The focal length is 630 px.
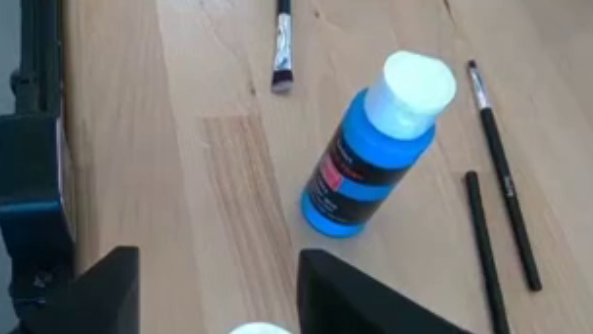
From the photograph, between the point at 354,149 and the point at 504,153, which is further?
the point at 504,153

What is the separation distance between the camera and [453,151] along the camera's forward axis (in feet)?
1.181

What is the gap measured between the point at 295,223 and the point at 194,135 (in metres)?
0.068

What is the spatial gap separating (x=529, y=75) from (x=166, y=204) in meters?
0.235

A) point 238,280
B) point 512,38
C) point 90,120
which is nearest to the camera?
point 238,280

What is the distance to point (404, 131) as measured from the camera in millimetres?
247

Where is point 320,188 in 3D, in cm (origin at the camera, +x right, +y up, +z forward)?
(1.0, -1.0, 29.2)

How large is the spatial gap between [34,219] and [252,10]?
0.205 meters

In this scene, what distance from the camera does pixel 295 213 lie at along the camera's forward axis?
0.313 m

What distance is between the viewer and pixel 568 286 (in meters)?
0.332

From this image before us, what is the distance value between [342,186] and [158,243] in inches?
3.38

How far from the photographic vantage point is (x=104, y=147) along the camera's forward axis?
0.306 m

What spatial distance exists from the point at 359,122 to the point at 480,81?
0.530 ft

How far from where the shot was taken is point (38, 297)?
0.252 meters

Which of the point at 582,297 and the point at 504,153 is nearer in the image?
the point at 582,297

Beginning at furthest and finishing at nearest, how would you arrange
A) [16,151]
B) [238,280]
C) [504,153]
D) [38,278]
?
[504,153], [238,280], [38,278], [16,151]

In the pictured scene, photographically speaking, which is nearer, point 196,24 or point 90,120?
point 90,120

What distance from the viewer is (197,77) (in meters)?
0.344

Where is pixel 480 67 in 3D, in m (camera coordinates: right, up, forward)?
(0.105, 0.058, 0.400)

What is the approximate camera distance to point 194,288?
0.280 metres

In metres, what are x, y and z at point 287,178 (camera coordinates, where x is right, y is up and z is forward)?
(-0.006, -0.006, 0.324)

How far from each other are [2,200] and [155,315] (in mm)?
86

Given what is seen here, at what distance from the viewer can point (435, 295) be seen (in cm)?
31.0
